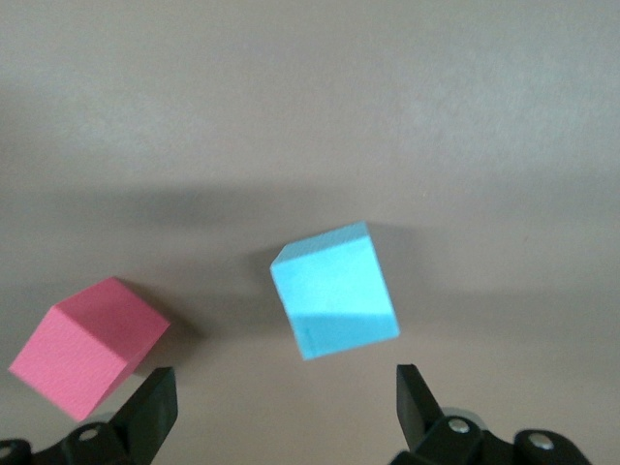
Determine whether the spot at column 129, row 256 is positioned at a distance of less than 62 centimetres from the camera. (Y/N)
Y

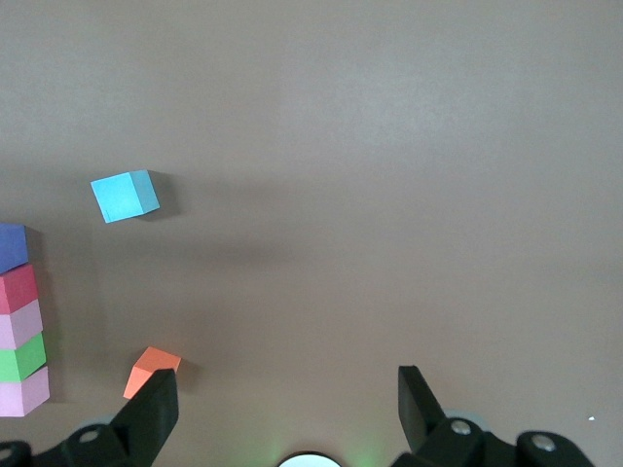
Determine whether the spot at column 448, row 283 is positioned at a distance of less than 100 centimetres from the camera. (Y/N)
Y

